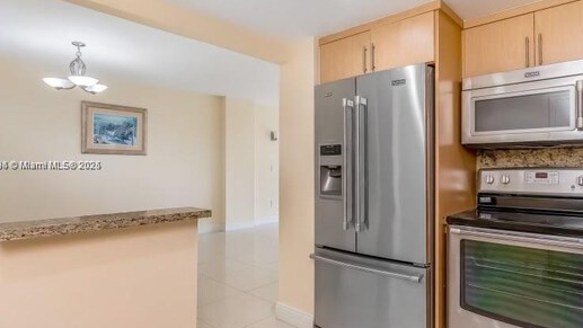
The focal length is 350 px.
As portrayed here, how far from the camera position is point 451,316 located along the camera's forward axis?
1953 mm

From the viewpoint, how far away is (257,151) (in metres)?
7.08

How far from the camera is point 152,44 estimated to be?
141 inches

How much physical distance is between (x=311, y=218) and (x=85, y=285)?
1.46 metres

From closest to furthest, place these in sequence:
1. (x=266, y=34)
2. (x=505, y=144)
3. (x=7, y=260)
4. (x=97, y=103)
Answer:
(x=7, y=260) → (x=505, y=144) → (x=266, y=34) → (x=97, y=103)

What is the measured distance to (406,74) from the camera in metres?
2.05

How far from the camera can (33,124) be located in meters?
4.61

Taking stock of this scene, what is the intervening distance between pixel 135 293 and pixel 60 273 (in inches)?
15.8

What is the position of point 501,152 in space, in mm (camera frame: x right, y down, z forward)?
(1482, -80, 2337)

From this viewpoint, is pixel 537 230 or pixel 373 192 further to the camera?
pixel 373 192

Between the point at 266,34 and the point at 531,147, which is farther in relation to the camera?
the point at 266,34

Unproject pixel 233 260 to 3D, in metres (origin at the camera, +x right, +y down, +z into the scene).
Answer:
(-0.74, 1.27, 4.58)

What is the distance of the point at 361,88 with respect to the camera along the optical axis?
2.26m

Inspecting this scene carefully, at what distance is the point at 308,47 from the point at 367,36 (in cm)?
51

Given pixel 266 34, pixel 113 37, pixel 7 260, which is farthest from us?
pixel 113 37

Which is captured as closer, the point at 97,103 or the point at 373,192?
the point at 373,192

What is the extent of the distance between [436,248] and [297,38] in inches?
72.5

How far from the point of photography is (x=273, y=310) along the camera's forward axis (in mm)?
2999

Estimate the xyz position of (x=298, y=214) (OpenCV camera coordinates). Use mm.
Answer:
(59, 402, 2737)

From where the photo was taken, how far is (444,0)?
6.59ft

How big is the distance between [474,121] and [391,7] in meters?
0.89

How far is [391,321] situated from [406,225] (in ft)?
1.99

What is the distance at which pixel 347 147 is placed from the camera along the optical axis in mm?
2253
